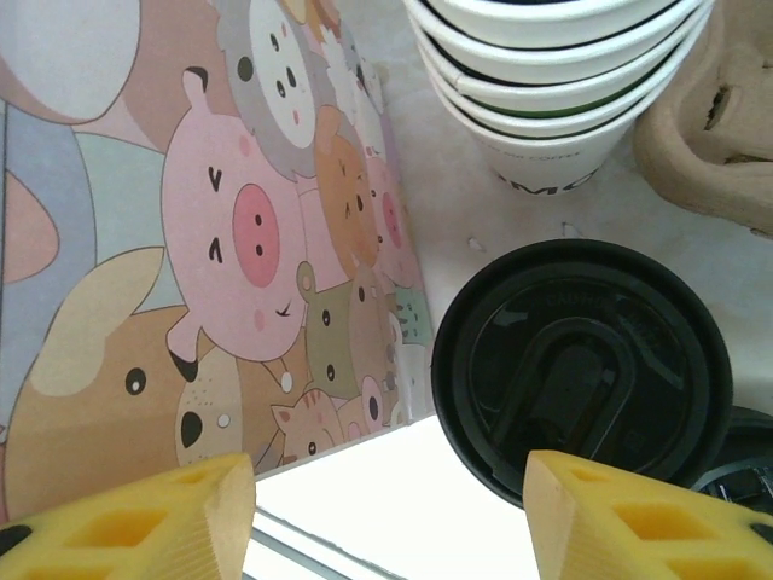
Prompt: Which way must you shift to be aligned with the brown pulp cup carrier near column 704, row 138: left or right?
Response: Right, that's it.

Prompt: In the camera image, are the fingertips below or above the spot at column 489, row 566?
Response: In the camera image, the fingertips are above the spot at column 489, row 566.

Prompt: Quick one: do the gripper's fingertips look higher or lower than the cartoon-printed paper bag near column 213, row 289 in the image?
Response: In the image, the gripper's fingertips appear lower than the cartoon-printed paper bag near column 213, row 289.

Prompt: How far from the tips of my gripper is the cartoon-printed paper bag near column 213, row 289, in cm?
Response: That's about 5.9 centimeters.

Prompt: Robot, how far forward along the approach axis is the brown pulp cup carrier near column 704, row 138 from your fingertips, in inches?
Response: That'd be 5.8 inches.

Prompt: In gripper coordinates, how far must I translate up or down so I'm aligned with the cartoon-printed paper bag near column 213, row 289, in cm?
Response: Move the gripper 2.5 centimeters up.

